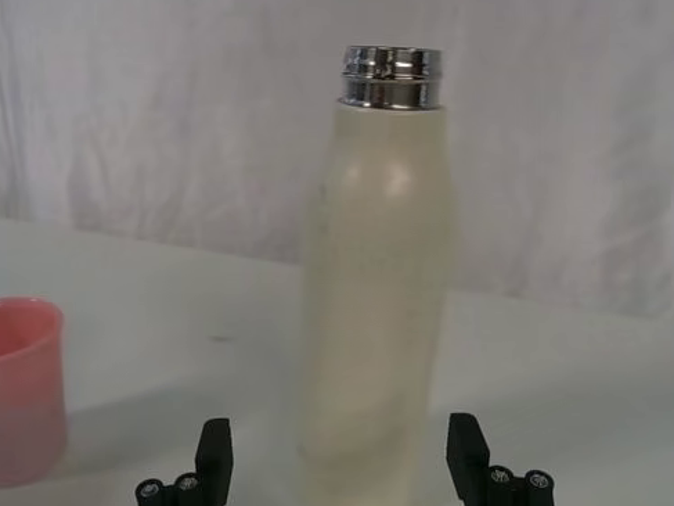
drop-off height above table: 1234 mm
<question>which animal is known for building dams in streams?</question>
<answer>beavers are known for building dams.</answer>
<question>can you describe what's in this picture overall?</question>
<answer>a tall cream bottle with a shiny metal neck stands on a white surface, with a pinkish cup partly cut off at the left edge. two black gripper fingertips show at the bottom, and a pale, wrinkled cloth hangs behind everything.</answer>
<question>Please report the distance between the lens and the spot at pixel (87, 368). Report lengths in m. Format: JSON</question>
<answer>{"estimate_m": 0.386}</answer>
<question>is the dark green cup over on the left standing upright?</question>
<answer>it's upright, but it's pinkish red, not green</answer>
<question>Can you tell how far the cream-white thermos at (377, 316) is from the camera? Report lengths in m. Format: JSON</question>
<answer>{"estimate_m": 0.225}</answer>
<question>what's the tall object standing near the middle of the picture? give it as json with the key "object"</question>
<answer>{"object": "bottle"}</answer>
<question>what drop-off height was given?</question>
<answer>the drop-off height given is 1234 mm.</answer>
